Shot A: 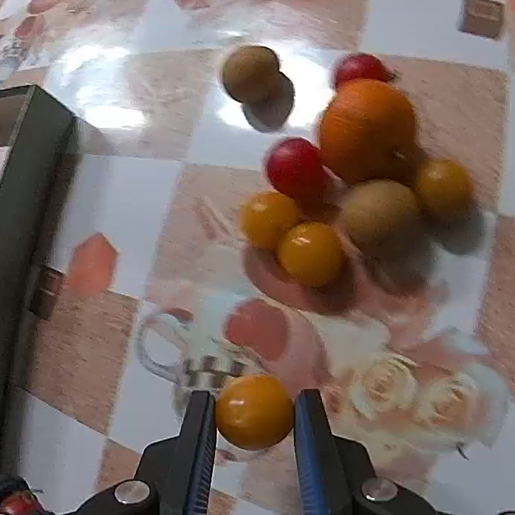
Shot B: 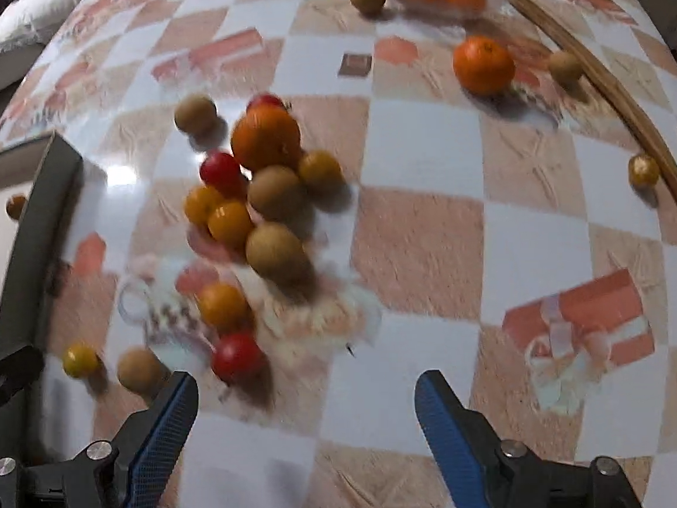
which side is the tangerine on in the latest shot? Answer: left
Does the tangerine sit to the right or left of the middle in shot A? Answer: right
